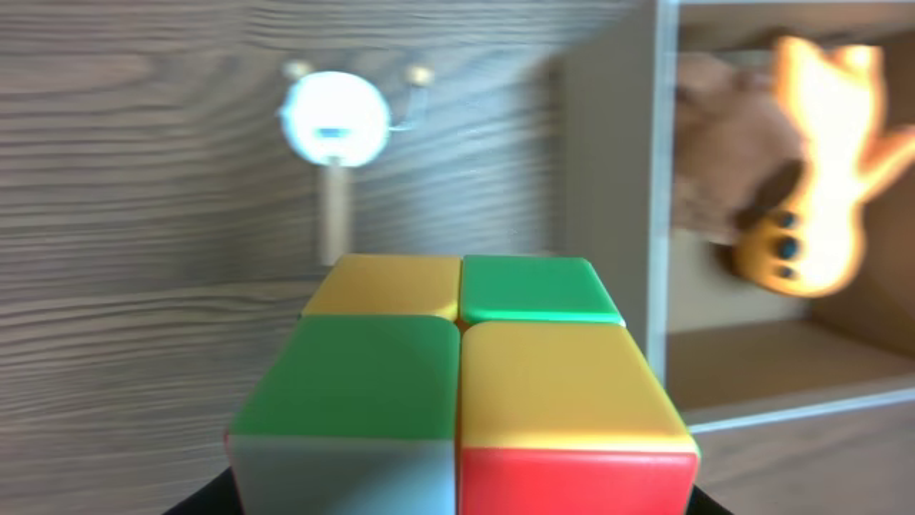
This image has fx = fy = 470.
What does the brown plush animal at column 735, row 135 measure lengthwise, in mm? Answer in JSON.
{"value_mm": 71}

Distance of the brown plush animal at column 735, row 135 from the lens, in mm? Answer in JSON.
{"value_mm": 182}

